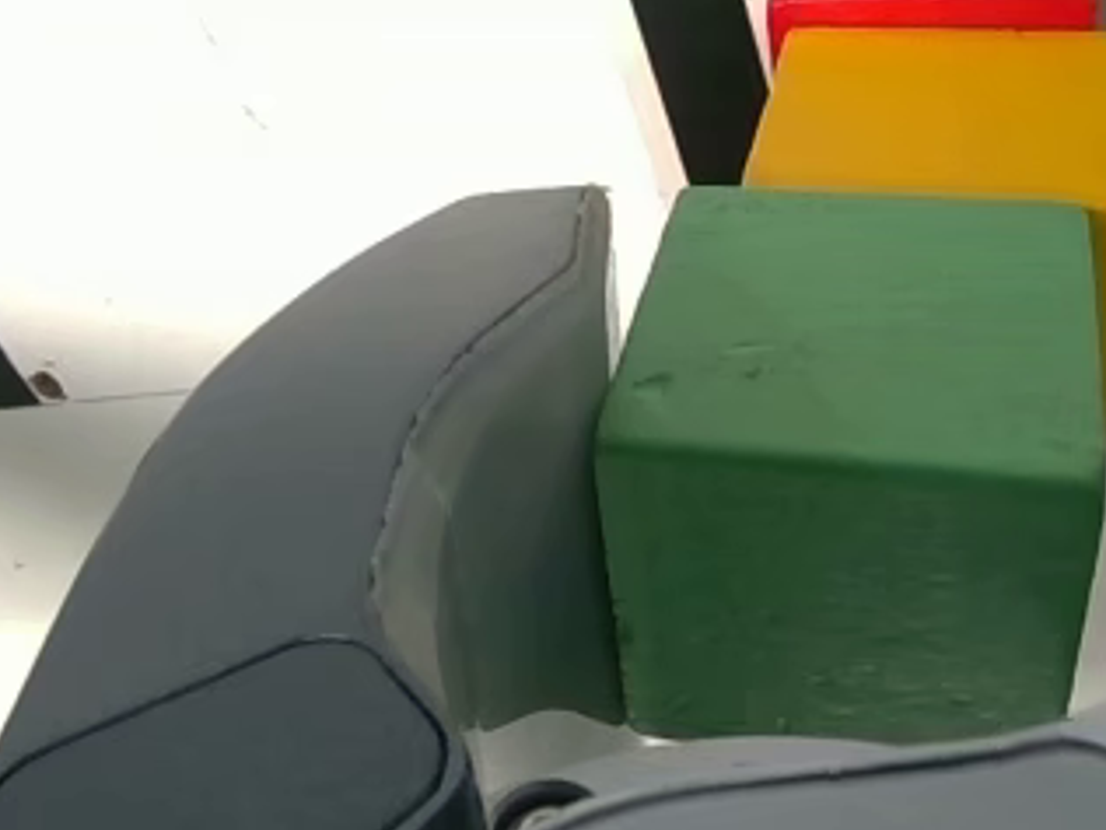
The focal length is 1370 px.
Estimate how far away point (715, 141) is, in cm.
23.1
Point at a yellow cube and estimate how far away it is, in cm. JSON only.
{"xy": [897, 113], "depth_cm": 15.3}
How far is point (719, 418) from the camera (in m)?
0.106
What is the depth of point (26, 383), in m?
0.315
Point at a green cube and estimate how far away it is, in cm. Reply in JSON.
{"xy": [852, 429], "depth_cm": 10.4}
